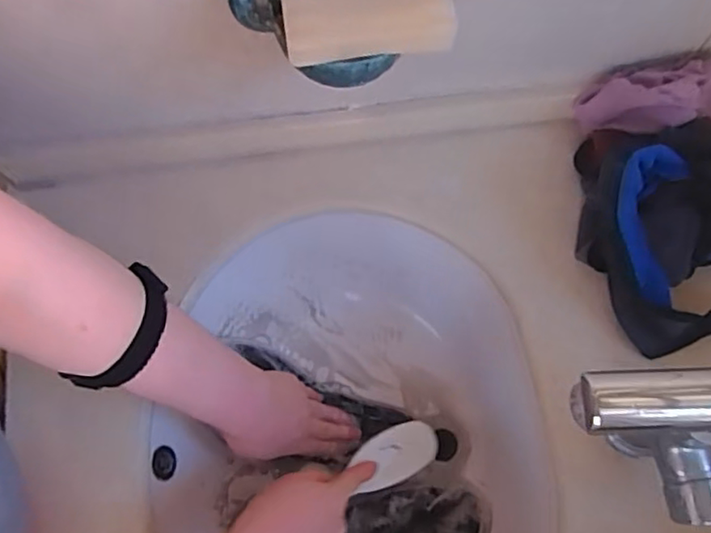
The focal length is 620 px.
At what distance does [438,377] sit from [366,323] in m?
0.100

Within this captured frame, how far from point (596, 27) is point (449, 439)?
0.423 meters

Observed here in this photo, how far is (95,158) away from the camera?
21.81 inches

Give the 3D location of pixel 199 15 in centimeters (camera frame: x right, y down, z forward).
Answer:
(-10.3, -16.3, 42.2)

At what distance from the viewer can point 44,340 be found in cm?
35.7

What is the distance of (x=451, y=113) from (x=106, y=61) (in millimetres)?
280

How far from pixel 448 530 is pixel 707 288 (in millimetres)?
335

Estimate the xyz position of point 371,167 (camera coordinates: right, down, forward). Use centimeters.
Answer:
(1.5, -8.9, 57.5)

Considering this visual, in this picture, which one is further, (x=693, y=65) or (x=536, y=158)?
(x=536, y=158)

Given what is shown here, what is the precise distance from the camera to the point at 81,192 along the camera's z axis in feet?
1.867

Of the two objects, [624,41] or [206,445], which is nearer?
[624,41]

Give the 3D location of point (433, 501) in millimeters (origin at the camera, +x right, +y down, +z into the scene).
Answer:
(81, 245, 621)

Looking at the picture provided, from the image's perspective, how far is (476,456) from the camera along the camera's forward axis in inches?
25.88

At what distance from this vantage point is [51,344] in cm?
36.2

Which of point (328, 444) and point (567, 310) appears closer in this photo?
point (567, 310)

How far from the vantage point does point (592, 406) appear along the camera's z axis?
25.0cm

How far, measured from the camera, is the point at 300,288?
2.140 ft

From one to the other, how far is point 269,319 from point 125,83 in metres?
0.272

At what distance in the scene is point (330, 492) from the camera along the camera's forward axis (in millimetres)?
509

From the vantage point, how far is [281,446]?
1.801ft

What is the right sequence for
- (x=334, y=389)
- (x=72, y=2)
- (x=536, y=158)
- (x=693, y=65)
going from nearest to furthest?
(x=72, y=2)
(x=693, y=65)
(x=536, y=158)
(x=334, y=389)

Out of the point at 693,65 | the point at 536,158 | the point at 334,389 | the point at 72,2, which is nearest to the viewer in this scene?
the point at 72,2

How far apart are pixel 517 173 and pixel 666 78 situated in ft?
0.444
